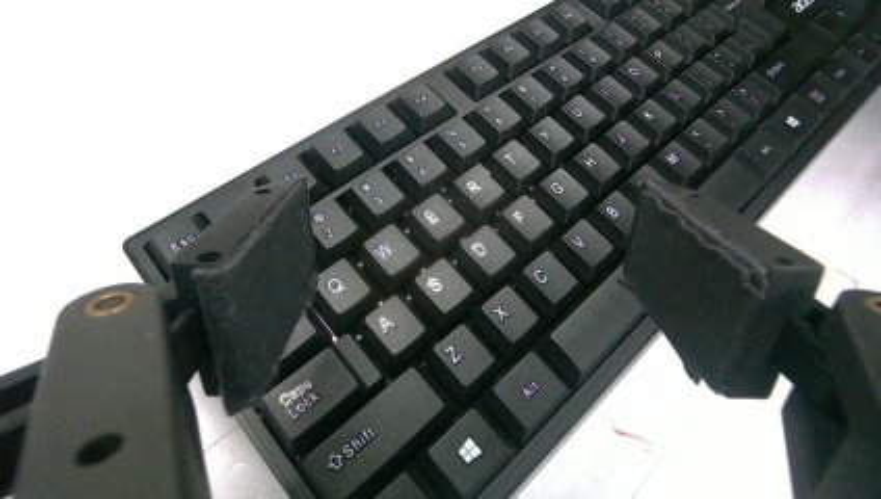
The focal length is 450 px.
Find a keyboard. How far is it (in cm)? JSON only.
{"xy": [474, 327], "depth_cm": 13.5}
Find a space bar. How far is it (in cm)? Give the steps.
Location: (607, 317)
Edge pixels: (576, 309), (614, 347)
Span in pixels = sqrt((614 - 576)**2 + (347 - 309)**2) = 54 px
Actual span ~ 1.6 cm
Depth = focal length * actual span / span in pixels = 450 * 1.6 / 54 = 13.3 cm
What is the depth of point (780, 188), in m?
0.176
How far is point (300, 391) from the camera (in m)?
0.119
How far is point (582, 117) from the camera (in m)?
0.172
